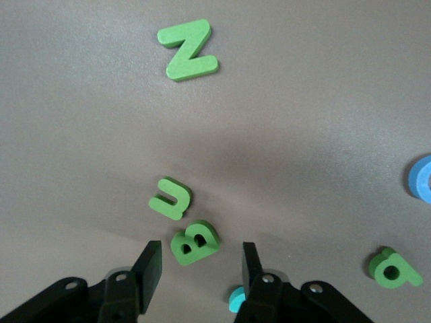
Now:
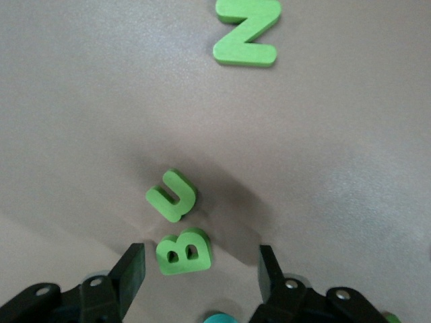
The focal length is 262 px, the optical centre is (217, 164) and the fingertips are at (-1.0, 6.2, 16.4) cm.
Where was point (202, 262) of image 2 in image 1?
[211, 246]
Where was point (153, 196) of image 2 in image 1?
[155, 203]
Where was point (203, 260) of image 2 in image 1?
[211, 245]
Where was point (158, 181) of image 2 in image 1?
[156, 190]
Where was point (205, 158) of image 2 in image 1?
[188, 160]
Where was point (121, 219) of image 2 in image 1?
[136, 229]
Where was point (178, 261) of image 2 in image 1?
[191, 251]
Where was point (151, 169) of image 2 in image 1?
[147, 182]
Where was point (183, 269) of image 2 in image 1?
[197, 256]
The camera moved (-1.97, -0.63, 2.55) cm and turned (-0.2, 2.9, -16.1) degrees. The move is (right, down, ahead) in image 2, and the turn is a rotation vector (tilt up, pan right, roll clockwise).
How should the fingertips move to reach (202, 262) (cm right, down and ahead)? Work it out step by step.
Same point in image 1: (211, 246)
Lens distortion: small
Without the rotation = (211, 246) rotated by (0.2, -2.9, 16.1) degrees = (175, 239)
Disparity in x = 175 - 202 = -27 px
Pixels from centre = 175 - 217 = -42 px
Depth = (focal length * move right - pixels from centre * move ahead) / disparity = (262 * (-1.97) - (-42) * 2.55) / (-27) = (-516.14 - (-107.1)) / (-27) = -409.04 / (-27) = 15.1 cm
Right of the camera = (x - centre x) * depth / focal length = (202 - 217) * 15.1 / 262 = -0.9 cm
Down from the camera = (y - centre y) * depth / focal length = (262 - 164) * 15.1 / 262 = 5.6 cm
Offset = (right, down, depth) - fingertips = (-0.9, 5.6, 15.1) - (-1.0, 6.2, 16.4) = (0.1, -0.6, -1.3) cm
Would closing now pinch that exact spot? yes
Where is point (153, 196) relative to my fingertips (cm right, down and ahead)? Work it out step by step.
Same point in image 1: (155, 203)
Lens distortion: small
Without the rotation = (155, 203) rotated by (0.2, -2.9, 16.1) degrees = (133, 182)
Disparity in x = 133 - 153 = -20 px
Pixels from centre = 133 - 217 = -84 px
Depth = (focal length * move right - pixels from centre * move ahead) / disparity = (262 * (-1.97) - (-84) * 2.55) / (-20) = (-516.14 - (-214.2)) / (-20) = -301.94 / (-20) = 15.1 cm
Right of the camera = (x - centre x) * depth / focal length = (153 - 217) * 15.1 / 262 = -3.7 cm
Down from the camera = (y - centre y) * depth / focal length = (196 - 164) * 15.1 / 262 = 1.8 cm
Offset = (right, down, depth) - fingertips = (-3.7, 1.8, 15.1) - (-1.0, 6.2, 16.4) = (-2.7, -4.4, -1.3) cm
Would closing now pinch that exact spot? no
